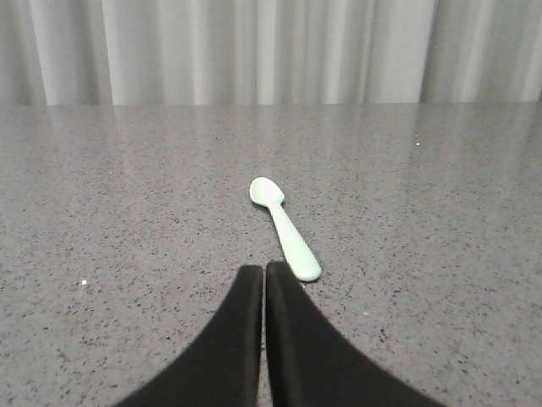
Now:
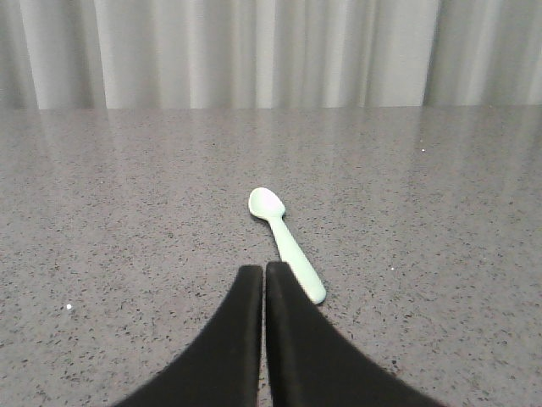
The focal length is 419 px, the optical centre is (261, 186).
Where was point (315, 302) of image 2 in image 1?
[311, 279]
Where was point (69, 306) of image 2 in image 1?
[84, 282]
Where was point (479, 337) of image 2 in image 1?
[462, 310]
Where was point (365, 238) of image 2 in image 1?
[359, 223]
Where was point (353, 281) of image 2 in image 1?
[347, 261]
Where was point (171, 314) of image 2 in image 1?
[178, 289]
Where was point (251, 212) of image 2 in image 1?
[252, 200]
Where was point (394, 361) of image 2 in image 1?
[382, 329]
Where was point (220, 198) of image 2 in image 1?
[223, 188]
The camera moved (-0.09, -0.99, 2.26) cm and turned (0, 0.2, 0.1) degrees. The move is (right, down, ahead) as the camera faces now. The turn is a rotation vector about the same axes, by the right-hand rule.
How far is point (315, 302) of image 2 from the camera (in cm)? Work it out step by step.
Same point in image 1: (311, 279)
Lens distortion: small
Corrected for the turn = (311, 279) rotated by (0, -0.2, -0.1) degrees = (310, 279)
Parallax in y = 279 - 302 = -23 px
Pixels from centre = 279 - 186 = 93 px
Depth = (focal length × move down - pixels from centre × move ahead) / parallax = (419 × (-0.99) - 93 × 2.26) / (-23) = (-414.81 - 210.18) / (-23) = -624.99 / (-23) = 27.2 cm
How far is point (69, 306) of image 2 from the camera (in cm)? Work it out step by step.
Same point in image 1: (84, 282)
Lens distortion: small
Corrected for the turn = (84, 282) rotated by (0, -0.2, -0.1) degrees = (82, 282)
Parallax in y = 282 - 306 = -24 px
Pixels from centre = 282 - 186 = 96 px
Depth = (focal length × move down - pixels from centre × move ahead) / parallax = (419 × (-0.99) - 96 × 2.26) / (-24) = (-414.81 - 216.96) / (-24) = -631.77 / (-24) = 26.3 cm
